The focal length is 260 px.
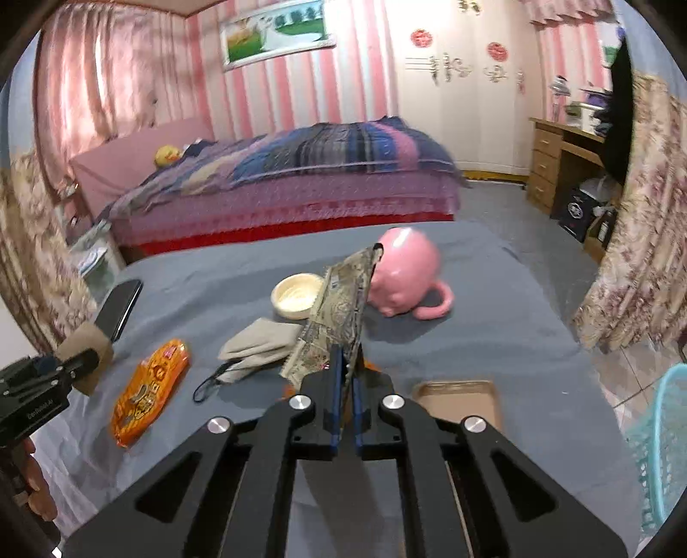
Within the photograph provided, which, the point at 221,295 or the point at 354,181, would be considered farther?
the point at 354,181

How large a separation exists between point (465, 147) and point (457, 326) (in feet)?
8.099

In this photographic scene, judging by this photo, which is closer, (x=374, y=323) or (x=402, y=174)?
(x=374, y=323)

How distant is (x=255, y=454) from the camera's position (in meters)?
0.054

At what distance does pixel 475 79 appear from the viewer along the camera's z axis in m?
1.647

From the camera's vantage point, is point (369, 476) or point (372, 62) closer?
point (369, 476)

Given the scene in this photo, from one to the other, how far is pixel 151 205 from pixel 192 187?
31.1 cm

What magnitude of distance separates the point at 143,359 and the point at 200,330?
3.52 inches

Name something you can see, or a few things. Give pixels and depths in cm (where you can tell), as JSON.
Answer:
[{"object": "crumpled grey-printed wrapper", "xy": [339, 318]}, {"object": "pink pig-shaped bank", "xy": [404, 271], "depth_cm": 24.4}, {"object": "dark cord", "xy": [203, 384]}, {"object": "cream bowl", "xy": [296, 296], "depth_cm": 29.4}, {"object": "tan phone case", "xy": [460, 399], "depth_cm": 18.3}, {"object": "turquoise basket", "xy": [664, 442]}]

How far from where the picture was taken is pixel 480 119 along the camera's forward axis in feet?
6.179

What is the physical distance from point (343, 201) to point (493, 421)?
41.42 inches

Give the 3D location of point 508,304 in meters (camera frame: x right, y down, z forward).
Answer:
(0.186, 0.026, 0.258)

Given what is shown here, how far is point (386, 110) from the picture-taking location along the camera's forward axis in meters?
2.442

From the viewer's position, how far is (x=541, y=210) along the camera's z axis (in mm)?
1619

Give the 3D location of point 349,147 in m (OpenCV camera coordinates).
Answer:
(0.020, -0.571, 1.031)

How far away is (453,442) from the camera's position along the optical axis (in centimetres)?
6.3

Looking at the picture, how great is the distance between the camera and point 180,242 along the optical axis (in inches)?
49.21

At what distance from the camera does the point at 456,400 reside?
0.604 ft
